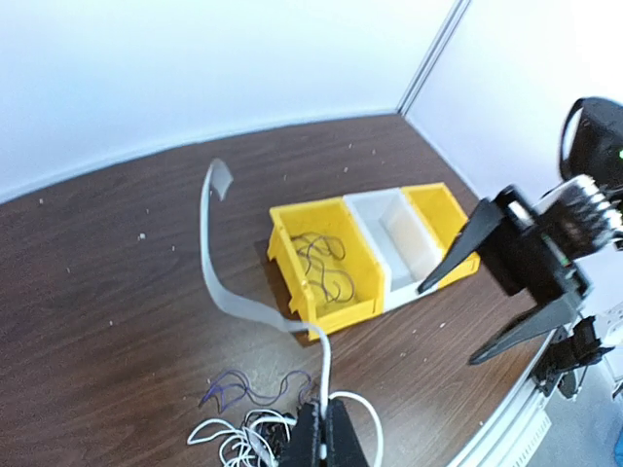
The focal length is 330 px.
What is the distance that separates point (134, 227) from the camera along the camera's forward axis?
0.45m

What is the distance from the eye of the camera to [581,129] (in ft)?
0.58

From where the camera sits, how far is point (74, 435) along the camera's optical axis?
0.890 ft

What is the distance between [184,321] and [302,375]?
17.2cm

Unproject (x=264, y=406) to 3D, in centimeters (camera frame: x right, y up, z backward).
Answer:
(-7.0, -20.5, -37.4)

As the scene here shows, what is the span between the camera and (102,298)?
0.38m

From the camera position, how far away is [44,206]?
41.0 cm

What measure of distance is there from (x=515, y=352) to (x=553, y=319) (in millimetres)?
455

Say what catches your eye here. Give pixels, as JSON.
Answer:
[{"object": "black cable", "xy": [323, 272]}]

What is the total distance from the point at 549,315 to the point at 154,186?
1.835 ft

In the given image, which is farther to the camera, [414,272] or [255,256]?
[414,272]

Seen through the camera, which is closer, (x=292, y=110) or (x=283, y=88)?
(x=283, y=88)

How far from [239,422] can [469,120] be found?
85.1cm

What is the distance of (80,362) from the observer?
0.32m

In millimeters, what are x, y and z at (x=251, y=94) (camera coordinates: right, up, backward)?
(-137, 297, -602)

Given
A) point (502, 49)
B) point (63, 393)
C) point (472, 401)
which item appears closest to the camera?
point (63, 393)

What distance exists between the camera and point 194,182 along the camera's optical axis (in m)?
0.53

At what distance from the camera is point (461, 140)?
2.668 feet
